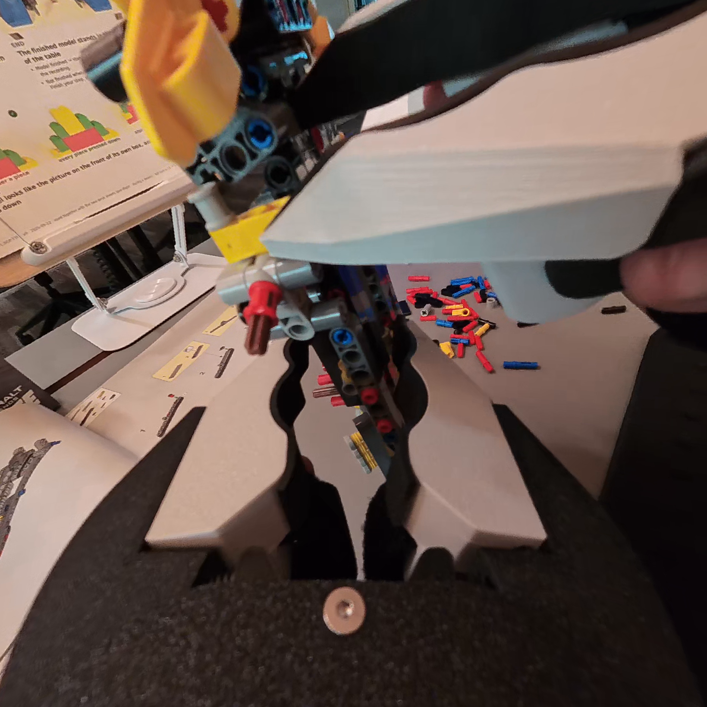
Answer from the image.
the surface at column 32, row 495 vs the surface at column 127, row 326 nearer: The surface at column 32, row 495
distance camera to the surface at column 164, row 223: 2719 millimetres
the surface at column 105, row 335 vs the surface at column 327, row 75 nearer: The surface at column 327, row 75
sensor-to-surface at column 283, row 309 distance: 86 millimetres
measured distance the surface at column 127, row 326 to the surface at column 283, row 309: 476 millimetres
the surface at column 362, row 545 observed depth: 199 millimetres
